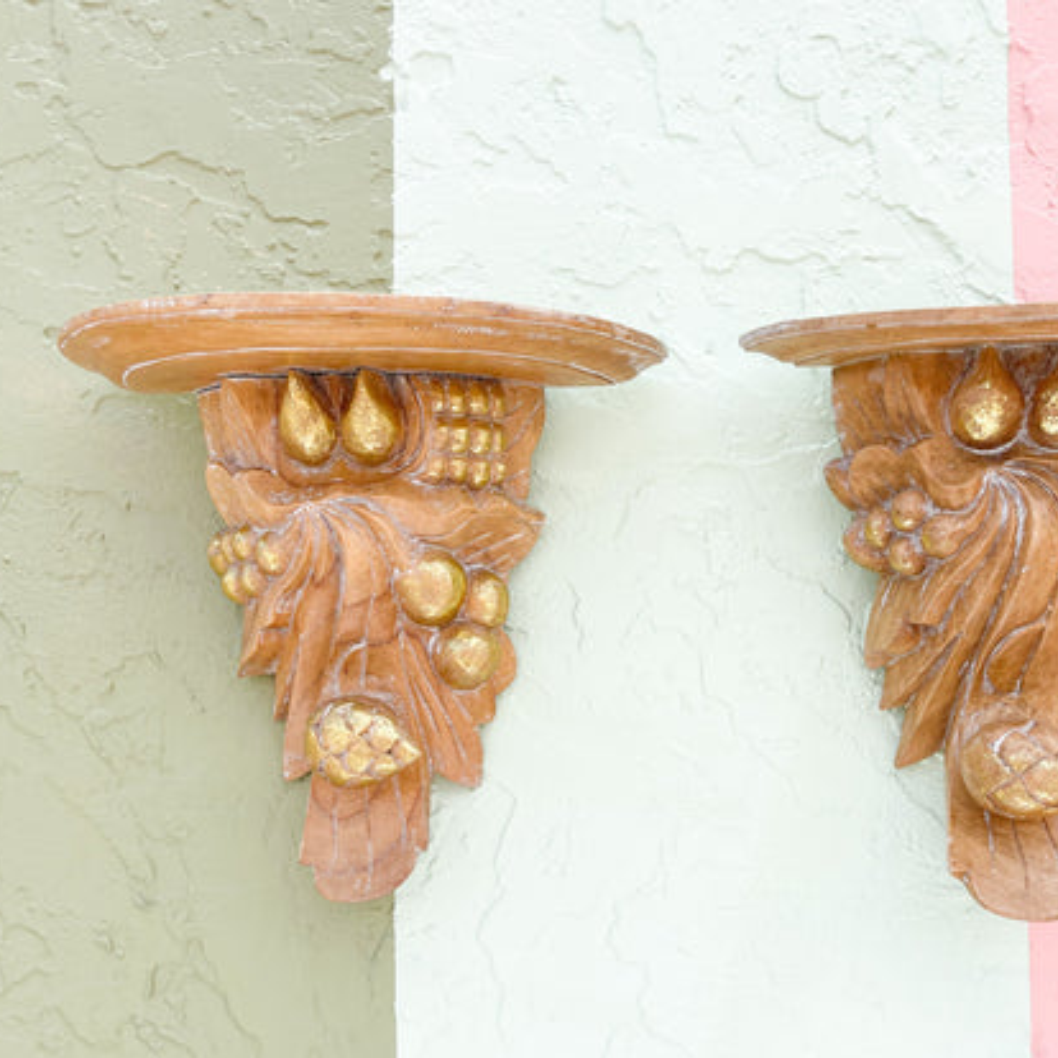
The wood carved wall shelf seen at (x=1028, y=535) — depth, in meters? The camera is 0.692 m from the wood carved wall shelf seen at (x=1028, y=535).
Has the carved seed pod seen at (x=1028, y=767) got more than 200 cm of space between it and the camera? No.
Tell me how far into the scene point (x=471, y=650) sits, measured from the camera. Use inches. 28.4 in or so.
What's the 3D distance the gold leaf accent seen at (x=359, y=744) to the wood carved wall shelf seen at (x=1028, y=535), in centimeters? It's about 30.8 cm.
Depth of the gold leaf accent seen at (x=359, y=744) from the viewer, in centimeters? Looks like 68.8 cm.
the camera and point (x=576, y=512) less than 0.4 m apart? No.
